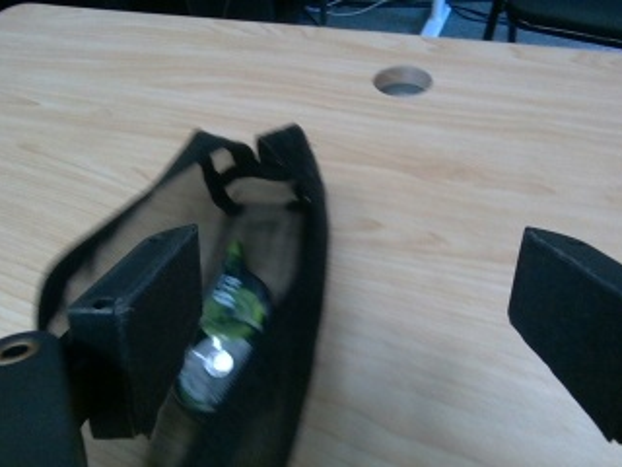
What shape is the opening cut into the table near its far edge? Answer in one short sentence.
The opening is round.
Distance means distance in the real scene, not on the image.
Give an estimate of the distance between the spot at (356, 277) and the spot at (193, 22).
I get 39.7 centimetres.
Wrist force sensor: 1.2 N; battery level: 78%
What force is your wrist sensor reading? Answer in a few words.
It reads 1.2 N.
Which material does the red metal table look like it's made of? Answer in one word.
Wood
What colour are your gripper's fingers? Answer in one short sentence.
My gripper's fingers are black.
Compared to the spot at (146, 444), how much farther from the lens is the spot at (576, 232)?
The spot at (576, 232) is 5.4 centimetres farther back.
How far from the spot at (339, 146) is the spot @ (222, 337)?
Looks like 17.1 centimetres.
